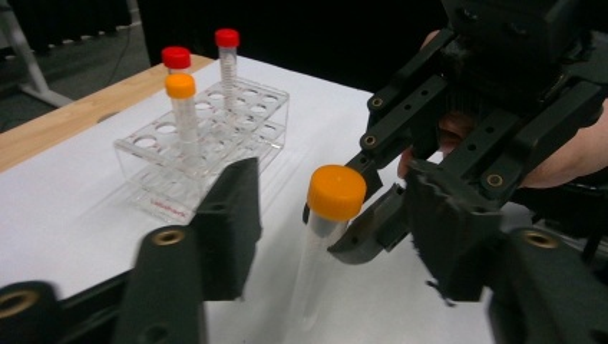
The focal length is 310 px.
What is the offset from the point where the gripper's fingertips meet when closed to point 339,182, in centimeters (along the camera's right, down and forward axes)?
(0.3, -0.4, 0.1)

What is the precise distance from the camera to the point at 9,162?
0.337 meters

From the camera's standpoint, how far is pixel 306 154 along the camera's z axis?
14.72 inches

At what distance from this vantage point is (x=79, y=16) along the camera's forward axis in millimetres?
1958

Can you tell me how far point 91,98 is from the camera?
450 mm

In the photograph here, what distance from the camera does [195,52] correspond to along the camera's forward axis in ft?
4.707

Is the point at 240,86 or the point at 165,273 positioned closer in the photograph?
the point at 165,273

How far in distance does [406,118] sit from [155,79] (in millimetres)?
486

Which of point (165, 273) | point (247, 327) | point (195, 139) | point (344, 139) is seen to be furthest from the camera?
point (344, 139)

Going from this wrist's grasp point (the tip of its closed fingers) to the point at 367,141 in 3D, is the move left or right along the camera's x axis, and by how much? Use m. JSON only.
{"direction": "right", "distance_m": 0.022}

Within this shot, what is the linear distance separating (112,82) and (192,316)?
2.009 m

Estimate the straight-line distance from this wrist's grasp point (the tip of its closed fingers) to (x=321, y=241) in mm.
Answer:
26

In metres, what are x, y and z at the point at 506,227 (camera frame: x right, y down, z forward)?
(0.210, 0.056, 0.320)

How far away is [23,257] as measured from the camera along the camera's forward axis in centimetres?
23.7

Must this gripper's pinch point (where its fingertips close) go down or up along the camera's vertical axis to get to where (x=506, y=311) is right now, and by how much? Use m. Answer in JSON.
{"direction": "down", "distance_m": 0.022}

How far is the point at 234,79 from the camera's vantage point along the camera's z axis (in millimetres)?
324

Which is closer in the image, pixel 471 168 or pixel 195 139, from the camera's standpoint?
pixel 471 168

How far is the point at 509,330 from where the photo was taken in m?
0.064

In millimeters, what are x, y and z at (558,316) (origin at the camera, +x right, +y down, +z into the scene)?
(39, 22, 47)

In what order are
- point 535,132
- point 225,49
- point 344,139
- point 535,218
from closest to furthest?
point 535,132, point 225,49, point 535,218, point 344,139

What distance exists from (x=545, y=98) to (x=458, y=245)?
0.092 m

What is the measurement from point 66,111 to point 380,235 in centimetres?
47.0

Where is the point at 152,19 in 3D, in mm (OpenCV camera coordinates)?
(-628, -637, 1283)

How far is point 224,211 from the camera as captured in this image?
3.04 inches

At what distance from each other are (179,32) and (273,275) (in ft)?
4.600

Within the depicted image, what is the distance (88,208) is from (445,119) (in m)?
0.298

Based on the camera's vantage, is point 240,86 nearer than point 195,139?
No
